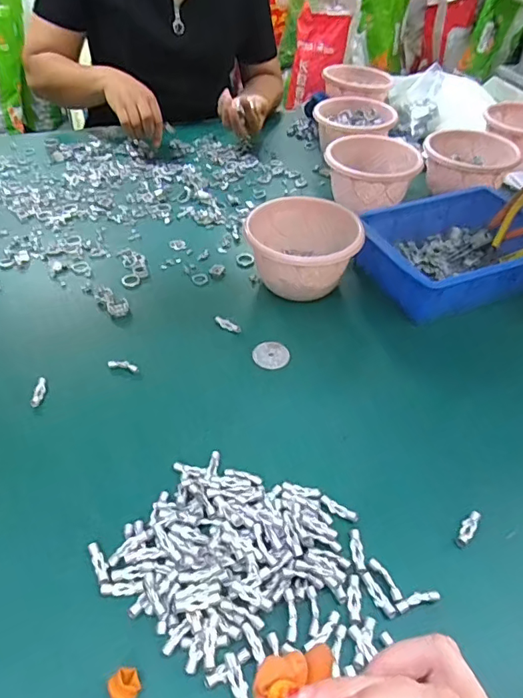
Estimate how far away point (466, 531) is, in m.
0.424
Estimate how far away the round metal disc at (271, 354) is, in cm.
58.2
